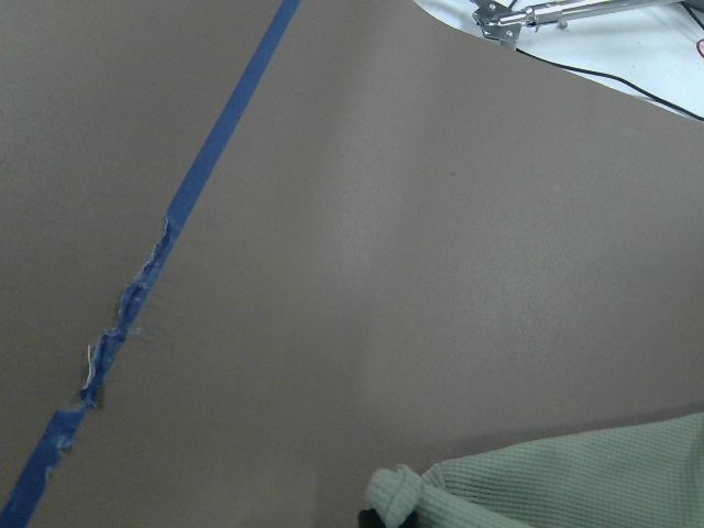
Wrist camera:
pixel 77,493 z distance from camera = 0.18 m.
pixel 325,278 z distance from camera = 0.24 m.
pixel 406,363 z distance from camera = 0.23 m.
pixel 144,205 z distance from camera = 0.23 m.
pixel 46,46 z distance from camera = 0.26 m.
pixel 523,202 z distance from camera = 0.28 m.
